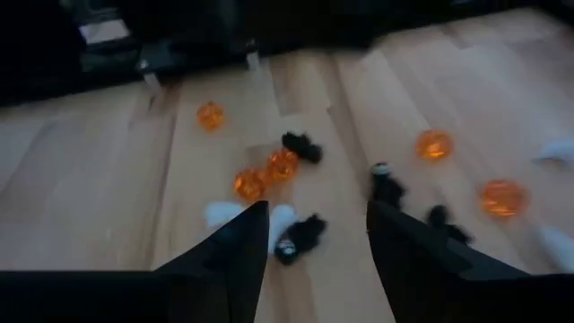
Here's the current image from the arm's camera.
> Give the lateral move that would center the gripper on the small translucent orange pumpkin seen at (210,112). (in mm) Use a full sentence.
Measured sideways from the fingers, the position of the small translucent orange pumpkin seen at (210,112) is 78 millimeters to the left.
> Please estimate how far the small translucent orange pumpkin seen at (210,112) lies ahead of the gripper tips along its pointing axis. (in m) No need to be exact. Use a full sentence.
The fingertips would draw even with the small translucent orange pumpkin seen at (210,112) after a forward move of 0.15 meters.
